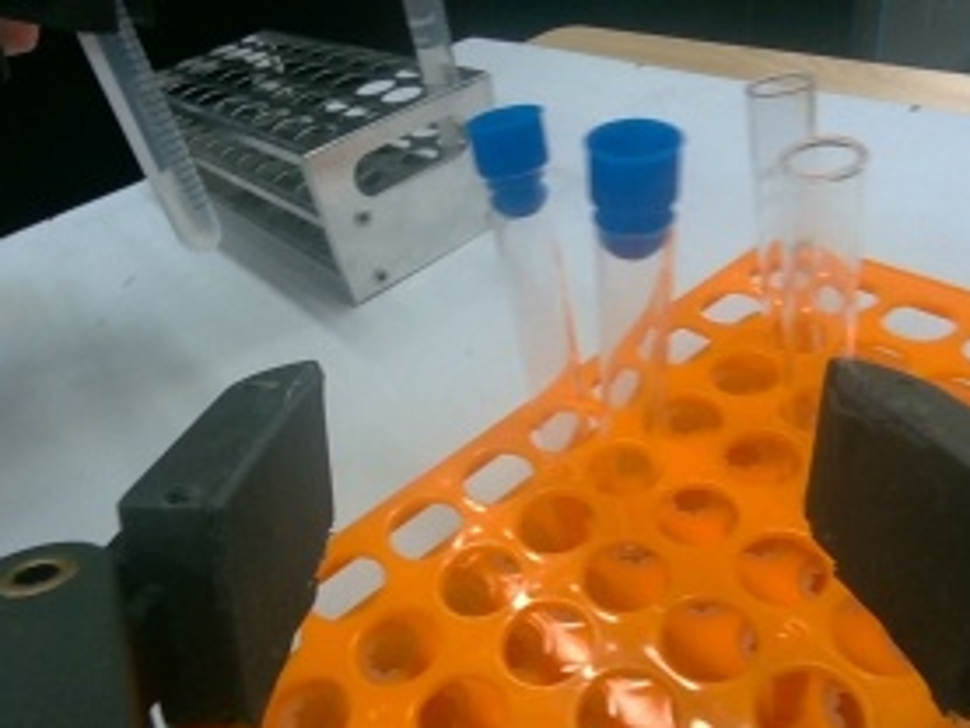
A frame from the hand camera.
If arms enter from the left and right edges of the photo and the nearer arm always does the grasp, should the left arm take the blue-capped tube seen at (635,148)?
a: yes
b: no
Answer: b
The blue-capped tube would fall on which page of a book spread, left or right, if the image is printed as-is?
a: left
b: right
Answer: b
